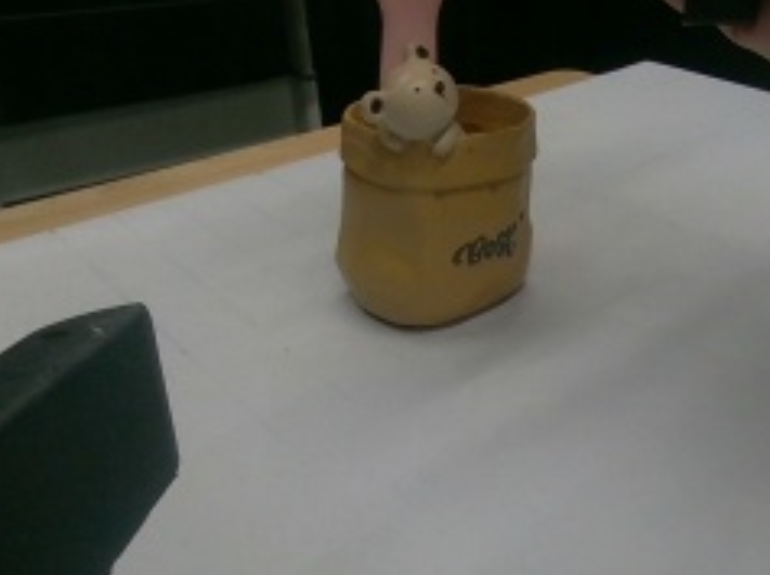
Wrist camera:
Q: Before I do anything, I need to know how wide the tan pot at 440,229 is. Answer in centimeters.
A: 7.3 cm
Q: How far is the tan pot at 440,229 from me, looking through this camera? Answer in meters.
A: 0.268 m
